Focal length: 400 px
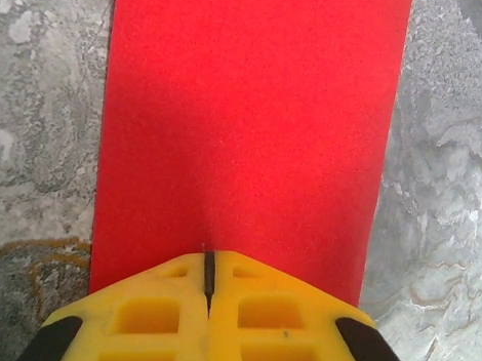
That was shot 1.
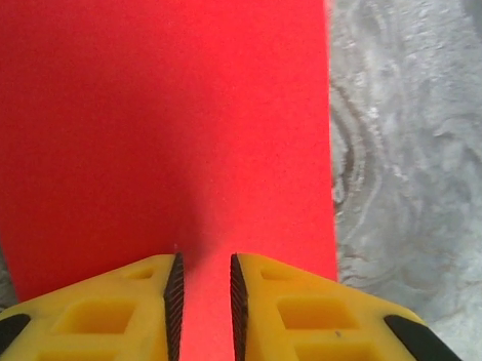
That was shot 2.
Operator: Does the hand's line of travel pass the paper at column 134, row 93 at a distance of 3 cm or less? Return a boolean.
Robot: False
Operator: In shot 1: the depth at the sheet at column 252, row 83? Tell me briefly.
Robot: I'd say 9.6 cm.
